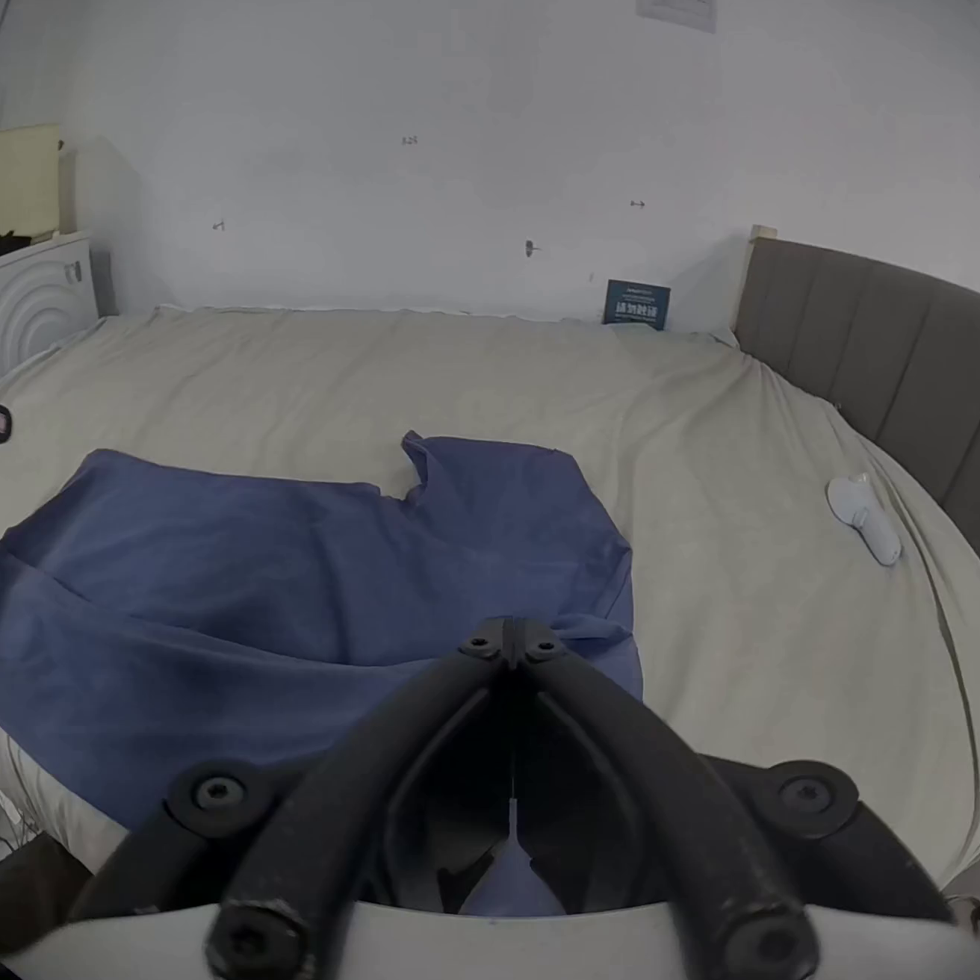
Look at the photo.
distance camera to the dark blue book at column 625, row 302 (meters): 1.104
